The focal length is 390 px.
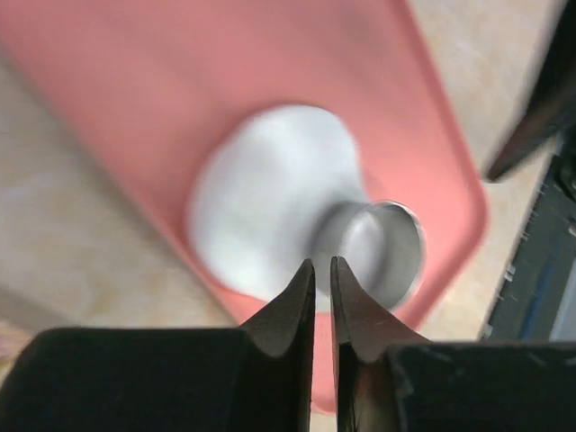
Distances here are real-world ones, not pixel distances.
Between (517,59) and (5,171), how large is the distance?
405 mm

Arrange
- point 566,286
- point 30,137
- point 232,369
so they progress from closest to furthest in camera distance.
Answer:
1. point 232,369
2. point 30,137
3. point 566,286

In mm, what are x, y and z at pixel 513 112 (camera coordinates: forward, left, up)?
(353, -217, 100)

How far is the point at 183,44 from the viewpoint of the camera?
201 millimetres

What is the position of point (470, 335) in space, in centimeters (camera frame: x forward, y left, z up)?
(34.1, -16.7, -11.0)

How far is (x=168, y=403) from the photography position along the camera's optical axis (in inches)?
1.24

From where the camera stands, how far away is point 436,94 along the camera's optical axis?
290mm

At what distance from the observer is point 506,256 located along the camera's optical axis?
0.363 metres

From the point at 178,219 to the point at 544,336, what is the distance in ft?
1.339

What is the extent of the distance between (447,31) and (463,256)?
0.607 ft

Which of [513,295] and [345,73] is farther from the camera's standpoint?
[513,295]

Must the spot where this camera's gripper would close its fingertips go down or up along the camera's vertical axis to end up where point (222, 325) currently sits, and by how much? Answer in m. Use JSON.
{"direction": "down", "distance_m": 0.043}

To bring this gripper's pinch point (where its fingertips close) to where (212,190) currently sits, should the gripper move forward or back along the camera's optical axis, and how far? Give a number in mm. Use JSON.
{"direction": "forward", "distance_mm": 48}

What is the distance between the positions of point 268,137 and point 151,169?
61mm

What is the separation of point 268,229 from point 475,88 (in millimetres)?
235

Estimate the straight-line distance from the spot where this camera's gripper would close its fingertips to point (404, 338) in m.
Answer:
0.076

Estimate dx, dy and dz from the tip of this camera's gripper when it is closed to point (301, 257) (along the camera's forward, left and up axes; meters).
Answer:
(0.091, 0.005, -0.006)

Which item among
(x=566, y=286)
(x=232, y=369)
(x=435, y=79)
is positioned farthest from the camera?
(x=566, y=286)

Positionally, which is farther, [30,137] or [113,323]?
[113,323]

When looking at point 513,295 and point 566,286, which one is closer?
point 513,295

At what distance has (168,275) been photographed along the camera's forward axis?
207mm

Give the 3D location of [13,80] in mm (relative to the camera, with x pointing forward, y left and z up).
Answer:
(171, 113, 56)

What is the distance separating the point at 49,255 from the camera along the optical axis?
0.595 feet

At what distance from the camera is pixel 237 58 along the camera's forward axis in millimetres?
215

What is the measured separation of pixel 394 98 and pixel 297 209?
115mm

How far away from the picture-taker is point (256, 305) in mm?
230

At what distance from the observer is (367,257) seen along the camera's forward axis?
0.271m
